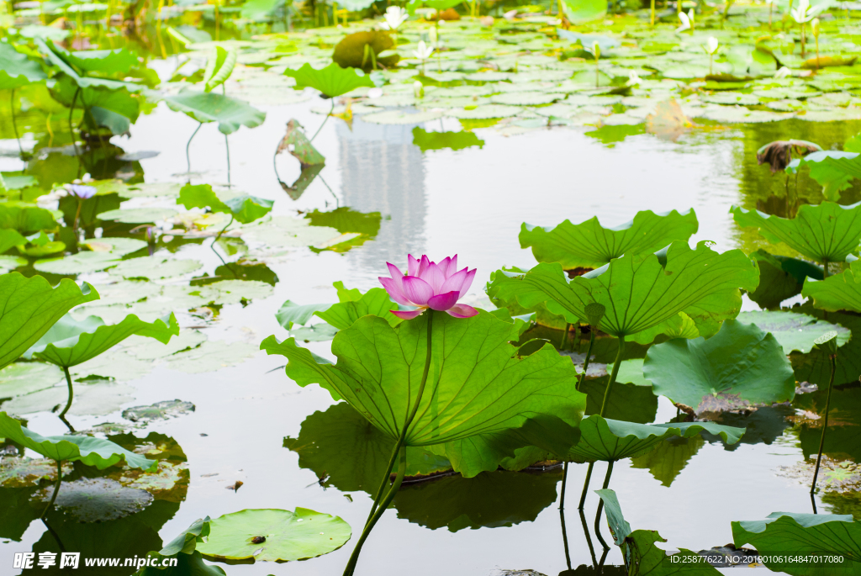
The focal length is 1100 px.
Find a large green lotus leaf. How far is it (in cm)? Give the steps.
Position in the image: (454, 375)
Edge pixels: (262, 347), (580, 393)
Size in the image = √((580 − 262)² + (393 − 347)²) = 321 px
Actual size ≈ 53.0 cm
Depth = focal length × actual size ÷ size in the image = 1100 × 53.0 ÷ 321 = 181.6 cm
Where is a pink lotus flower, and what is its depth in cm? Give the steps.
Position in the image: (430, 287)
Edge pixels: (380, 281), (467, 289)
Size in the image = √((467 − 380)² + (289 − 281)²) = 87 px
Actual size ≈ 14.0 cm
Depth = focal length × actual size ÷ size in the image = 1100 × 14.0 ÷ 87 = 177.0 cm
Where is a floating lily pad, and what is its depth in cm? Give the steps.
Position in the image: (275, 536)
Edge pixels: (198, 546), (351, 531)
Size in the image = √((351 − 198)² + (546 − 531)²) = 154 px
Actual size ≈ 28.0 cm
Depth = focal length × actual size ÷ size in the image = 1100 × 28.0 ÷ 154 = 200.0 cm
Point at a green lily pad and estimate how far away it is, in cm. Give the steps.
Position in the image: (607, 240)
Edge pixels: (521, 246), (698, 225)
Size in the image = √((698 − 521)² + (246 − 225)²) = 178 px
Actual size ≈ 42.6 cm
Depth = focal length × actual size ÷ size in the image = 1100 × 42.6 ÷ 178 = 263.3 cm
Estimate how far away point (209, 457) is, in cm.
230.6
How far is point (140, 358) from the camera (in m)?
2.75
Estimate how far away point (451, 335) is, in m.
1.79
